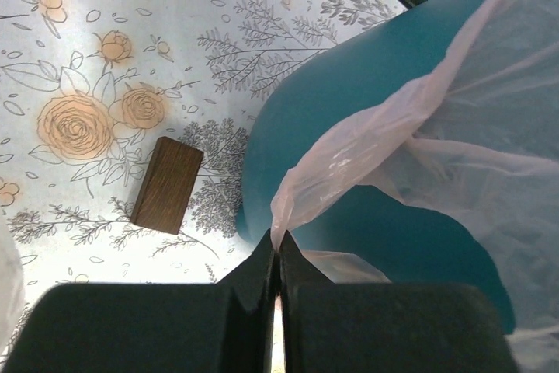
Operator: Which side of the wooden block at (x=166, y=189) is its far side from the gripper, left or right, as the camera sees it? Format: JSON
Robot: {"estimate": "left"}
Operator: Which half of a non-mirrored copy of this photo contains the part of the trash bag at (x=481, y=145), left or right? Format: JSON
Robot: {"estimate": "right"}
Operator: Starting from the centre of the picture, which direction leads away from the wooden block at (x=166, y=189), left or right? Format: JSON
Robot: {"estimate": "right"}
